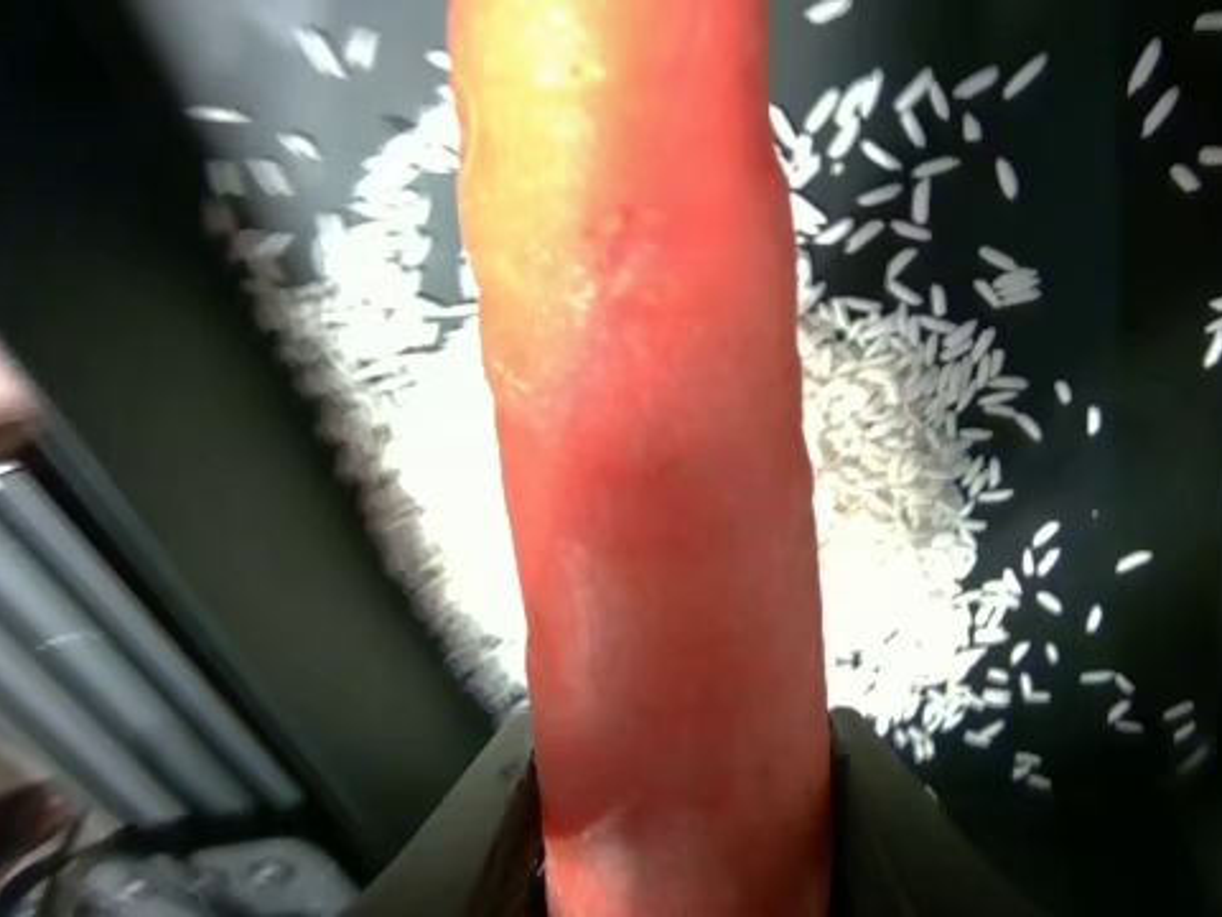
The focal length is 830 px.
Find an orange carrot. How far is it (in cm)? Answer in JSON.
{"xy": [622, 182], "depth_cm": 6.6}
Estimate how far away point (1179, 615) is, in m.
0.17
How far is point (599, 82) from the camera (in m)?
0.06
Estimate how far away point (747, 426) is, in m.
0.07
